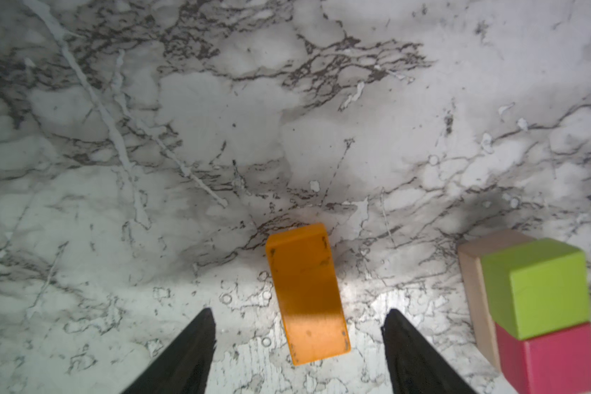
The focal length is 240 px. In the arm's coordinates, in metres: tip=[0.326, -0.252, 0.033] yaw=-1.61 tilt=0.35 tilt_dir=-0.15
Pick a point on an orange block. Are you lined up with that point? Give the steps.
Orange block: at (297, 249)
Where the gripper would land: (295, 301)
Error right in the picture: about 0.000 m
Error up in the picture: about 0.023 m
Picture right, in the arm's axes = (cos(yaw), sin(yaw)) = (cos(-1.61), sin(-1.61)) = (-0.039, -0.999)
Picture up, in the arm's axes = (-sin(yaw), cos(yaw)) = (0.999, -0.039)
Move = error right * picture right + error up * picture up = 0.000 * (-0.039, -0.999) + 0.023 * (0.999, -0.039) = (0.023, -0.001) m
Goal = tip + move = (0.326, -0.252) + (0.023, -0.001) = (0.349, -0.253) m
Distance to move = sqrt(0.023^2 + (-0.001)^2) = 0.023 m
Lined up (within 0.02 m)? 0.023 >= 0.02, so no
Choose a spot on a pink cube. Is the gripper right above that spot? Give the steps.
Pink cube: at (547, 363)
Where the gripper would land: (295, 301)
Error right in the picture: about 0.103 m
Error up in the picture: about -0.018 m
Picture right, in the arm's axes = (cos(yaw), sin(yaw)) = (cos(-1.61), sin(-1.61)) = (-0.039, -0.999)
Picture up, in the arm's axes = (-sin(yaw), cos(yaw)) = (0.999, -0.039)
Move = error right * picture right + error up * picture up = 0.103 * (-0.039, -0.999) + (-0.018) * (0.999, -0.039) = (-0.022, -0.102) m
Goal = tip + move = (0.326, -0.252) + (-0.022, -0.102) = (0.304, -0.354) m
Distance to move = sqrt((-0.022)^2 + (-0.102)^2) = 0.104 m
Lined up (within 0.02 m)? 0.104 >= 0.02, so no
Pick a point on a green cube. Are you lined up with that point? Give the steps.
Green cube: at (535, 273)
Where the gripper would land: (295, 301)
Error right in the picture: about 0.092 m
Error up in the picture: about 0.020 m
Picture right, in the arm's axes = (cos(yaw), sin(yaw)) = (cos(-1.61), sin(-1.61)) = (-0.039, -0.999)
Picture up, in the arm's axes = (-sin(yaw), cos(yaw)) = (0.999, -0.039)
Move = error right * picture right + error up * picture up = 0.092 * (-0.039, -0.999) + 0.020 * (0.999, -0.039) = (0.016, -0.093) m
Goal = tip + move = (0.326, -0.252) + (0.016, -0.093) = (0.342, -0.345) m
Distance to move = sqrt(0.016^2 + (-0.093)^2) = 0.094 m
Lined up (within 0.02 m)? 0.094 >= 0.02, so no
